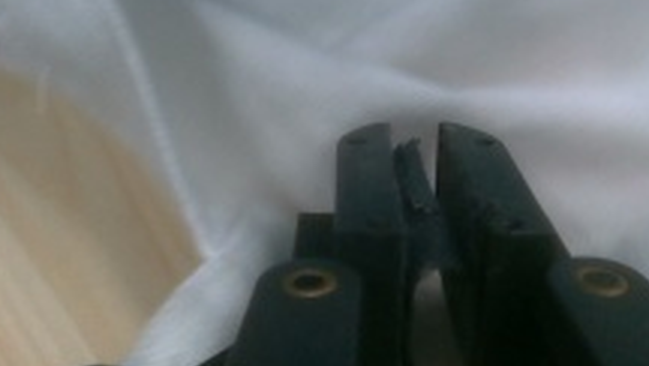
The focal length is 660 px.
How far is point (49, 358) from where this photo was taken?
0.475ft

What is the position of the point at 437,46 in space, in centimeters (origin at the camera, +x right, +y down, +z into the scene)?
(2.8, -3.4, 16.0)

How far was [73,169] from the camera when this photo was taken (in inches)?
6.32

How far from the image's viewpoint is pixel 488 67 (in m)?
0.16

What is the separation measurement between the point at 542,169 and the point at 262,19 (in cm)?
8.0

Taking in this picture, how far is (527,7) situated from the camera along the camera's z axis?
160 mm

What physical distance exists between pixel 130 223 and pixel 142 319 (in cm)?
2.3

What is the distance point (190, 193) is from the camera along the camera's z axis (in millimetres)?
127

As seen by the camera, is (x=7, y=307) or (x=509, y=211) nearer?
(x=509, y=211)

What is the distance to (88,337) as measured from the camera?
14.6cm

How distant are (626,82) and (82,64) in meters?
0.13

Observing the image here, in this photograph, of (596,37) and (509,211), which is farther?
(596,37)

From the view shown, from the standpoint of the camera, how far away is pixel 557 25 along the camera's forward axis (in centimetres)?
16.0

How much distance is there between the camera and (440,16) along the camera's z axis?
0.16 m

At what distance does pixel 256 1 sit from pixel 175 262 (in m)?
0.07

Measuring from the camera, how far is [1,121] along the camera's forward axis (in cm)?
16.6

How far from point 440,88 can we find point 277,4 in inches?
1.96

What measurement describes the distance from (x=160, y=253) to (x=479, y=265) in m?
0.09

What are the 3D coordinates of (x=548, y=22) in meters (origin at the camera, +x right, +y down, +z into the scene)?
(0.057, -0.041, 0.160)

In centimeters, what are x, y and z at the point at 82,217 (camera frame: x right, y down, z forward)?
(-5.6, 0.8, 15.6)
